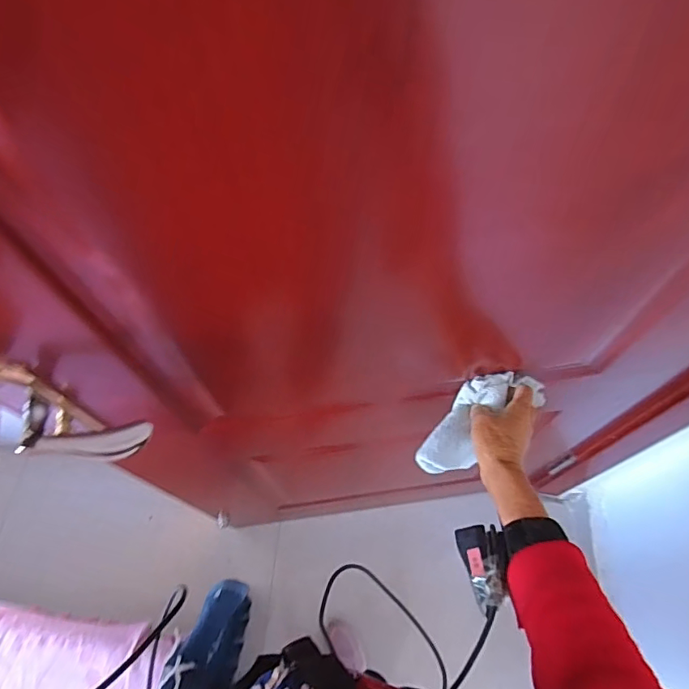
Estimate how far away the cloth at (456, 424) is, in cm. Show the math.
Endpoints: (421, 469), (529, 375)
Real span ≈ 17.2 cm
Apparent span = √((529 − 421)² + (469 − 375)²) = 143 px
Focal length ≈ 490 px
Depth = focal length × real span / apparent span = 490 × 17.2 / 143 = 58.9 cm
